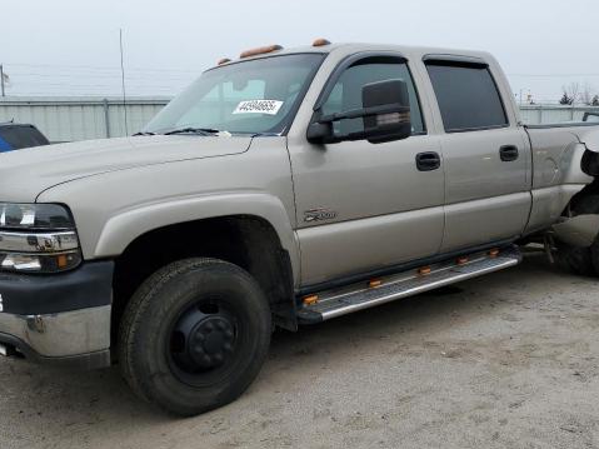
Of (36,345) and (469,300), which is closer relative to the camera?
(36,345)

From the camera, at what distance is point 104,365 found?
3.11 meters

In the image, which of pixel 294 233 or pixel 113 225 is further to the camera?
pixel 294 233

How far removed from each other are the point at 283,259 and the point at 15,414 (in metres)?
1.67

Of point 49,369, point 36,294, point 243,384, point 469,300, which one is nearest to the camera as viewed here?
point 36,294

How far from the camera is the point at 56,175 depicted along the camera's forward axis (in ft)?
9.98

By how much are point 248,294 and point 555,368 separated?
190cm

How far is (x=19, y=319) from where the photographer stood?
2917 millimetres

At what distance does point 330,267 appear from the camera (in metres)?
3.92

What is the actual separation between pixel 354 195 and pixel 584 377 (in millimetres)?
1686

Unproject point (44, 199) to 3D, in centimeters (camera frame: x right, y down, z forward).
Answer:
(-111, -11, 290)

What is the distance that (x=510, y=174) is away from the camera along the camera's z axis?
4960 millimetres

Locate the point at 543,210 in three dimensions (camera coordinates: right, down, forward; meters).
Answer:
(1.98, -0.11, 5.35)

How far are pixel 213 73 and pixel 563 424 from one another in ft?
10.5

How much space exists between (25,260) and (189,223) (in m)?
0.80

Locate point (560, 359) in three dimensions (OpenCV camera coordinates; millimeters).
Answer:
(1610, 831, 4005)

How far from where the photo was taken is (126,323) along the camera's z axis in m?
3.14

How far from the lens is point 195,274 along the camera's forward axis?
129 inches

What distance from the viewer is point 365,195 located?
398 cm

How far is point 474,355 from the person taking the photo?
13.5 feet

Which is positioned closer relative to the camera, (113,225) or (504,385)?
(113,225)

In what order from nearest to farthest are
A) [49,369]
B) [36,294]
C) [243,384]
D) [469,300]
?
[36,294], [243,384], [49,369], [469,300]

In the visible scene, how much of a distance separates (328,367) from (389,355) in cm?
42
